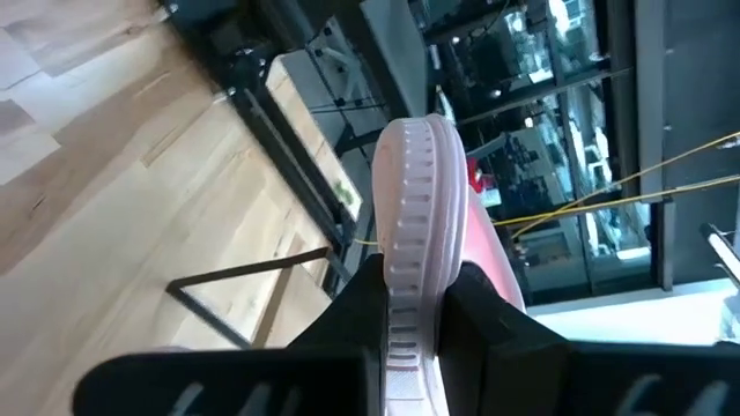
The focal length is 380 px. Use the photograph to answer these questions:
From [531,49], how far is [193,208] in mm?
3753

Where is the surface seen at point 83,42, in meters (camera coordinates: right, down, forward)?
(-0.272, -0.155, 0.342)

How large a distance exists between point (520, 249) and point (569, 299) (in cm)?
94.4

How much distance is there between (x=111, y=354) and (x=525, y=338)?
1.153ft

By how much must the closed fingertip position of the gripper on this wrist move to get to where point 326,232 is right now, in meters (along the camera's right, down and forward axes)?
(-0.100, 0.022, 0.542)

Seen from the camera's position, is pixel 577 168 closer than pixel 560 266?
Yes

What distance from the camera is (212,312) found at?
398 mm

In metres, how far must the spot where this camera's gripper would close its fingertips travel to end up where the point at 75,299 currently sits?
0.306

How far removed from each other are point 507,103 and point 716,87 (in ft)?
5.693

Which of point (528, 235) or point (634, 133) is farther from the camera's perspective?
point (528, 235)

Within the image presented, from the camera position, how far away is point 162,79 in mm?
413

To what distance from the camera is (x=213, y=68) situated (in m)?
0.471

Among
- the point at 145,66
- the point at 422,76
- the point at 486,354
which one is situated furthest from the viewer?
the point at 422,76

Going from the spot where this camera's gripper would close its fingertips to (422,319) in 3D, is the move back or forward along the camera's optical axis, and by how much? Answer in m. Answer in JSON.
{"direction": "back", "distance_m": 0.021}

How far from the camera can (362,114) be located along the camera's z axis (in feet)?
10.122

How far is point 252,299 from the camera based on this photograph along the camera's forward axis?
0.457 meters

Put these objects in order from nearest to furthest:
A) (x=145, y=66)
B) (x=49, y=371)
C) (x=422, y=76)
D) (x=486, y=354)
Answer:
1. (x=486, y=354)
2. (x=49, y=371)
3. (x=145, y=66)
4. (x=422, y=76)

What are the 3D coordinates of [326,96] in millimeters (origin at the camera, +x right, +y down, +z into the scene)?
(-390, -854, 2824)

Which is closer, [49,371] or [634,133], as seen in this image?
[49,371]

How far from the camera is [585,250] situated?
486.2 cm

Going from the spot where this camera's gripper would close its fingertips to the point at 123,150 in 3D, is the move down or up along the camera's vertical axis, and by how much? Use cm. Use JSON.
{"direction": "up", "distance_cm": 7.4}

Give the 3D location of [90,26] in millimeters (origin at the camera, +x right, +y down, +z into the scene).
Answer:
(-273, -174, 351)

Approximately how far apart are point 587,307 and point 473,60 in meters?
3.441

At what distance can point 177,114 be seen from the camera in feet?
1.383

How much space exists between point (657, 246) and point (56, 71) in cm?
553.0

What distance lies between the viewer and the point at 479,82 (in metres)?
3.704

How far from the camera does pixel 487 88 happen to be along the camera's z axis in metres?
3.724
